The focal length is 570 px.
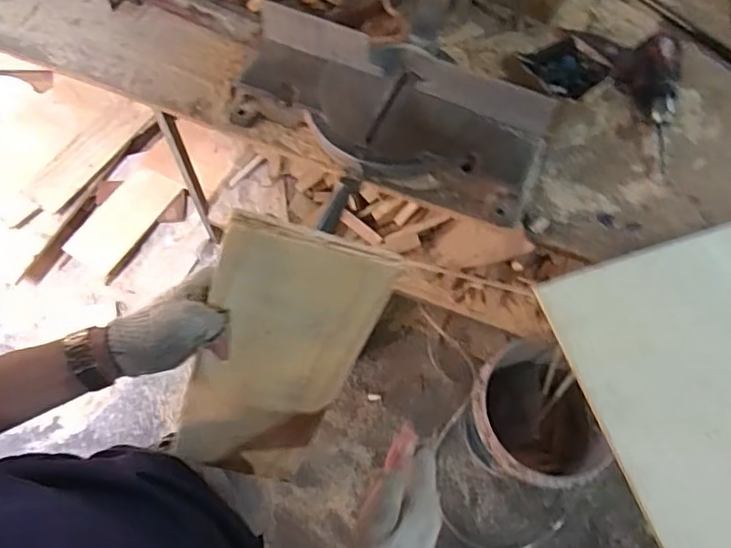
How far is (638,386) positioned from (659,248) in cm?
19.0

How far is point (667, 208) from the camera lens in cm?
79.7

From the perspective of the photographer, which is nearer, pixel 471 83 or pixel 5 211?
pixel 471 83

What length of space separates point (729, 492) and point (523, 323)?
680 mm

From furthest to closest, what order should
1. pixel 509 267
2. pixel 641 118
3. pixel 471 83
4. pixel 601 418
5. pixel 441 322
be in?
pixel 441 322
pixel 509 267
pixel 641 118
pixel 471 83
pixel 601 418

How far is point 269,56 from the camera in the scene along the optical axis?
0.847 metres

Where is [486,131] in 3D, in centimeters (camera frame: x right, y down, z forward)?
(16.7, -19.6, 78.3)

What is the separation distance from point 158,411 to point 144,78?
835mm

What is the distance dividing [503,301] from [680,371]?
61.3cm

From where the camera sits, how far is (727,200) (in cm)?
80.3

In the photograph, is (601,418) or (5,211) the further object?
(5,211)

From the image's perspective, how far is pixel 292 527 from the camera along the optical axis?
1.296 metres

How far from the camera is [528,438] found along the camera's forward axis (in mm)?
1247

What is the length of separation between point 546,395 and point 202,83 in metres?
0.931

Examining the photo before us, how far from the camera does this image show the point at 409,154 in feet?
2.572

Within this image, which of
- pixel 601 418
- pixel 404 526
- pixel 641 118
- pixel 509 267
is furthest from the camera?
pixel 509 267

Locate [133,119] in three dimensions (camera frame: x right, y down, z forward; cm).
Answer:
(-63.9, -42.6, 155.0)

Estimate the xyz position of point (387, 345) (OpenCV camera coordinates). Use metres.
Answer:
(0.057, 0.185, 1.470)

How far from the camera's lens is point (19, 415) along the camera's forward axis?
1.492ft

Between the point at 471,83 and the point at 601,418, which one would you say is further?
the point at 471,83

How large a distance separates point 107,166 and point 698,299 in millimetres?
1437

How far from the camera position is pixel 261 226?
0.420 m

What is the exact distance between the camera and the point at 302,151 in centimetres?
84.4
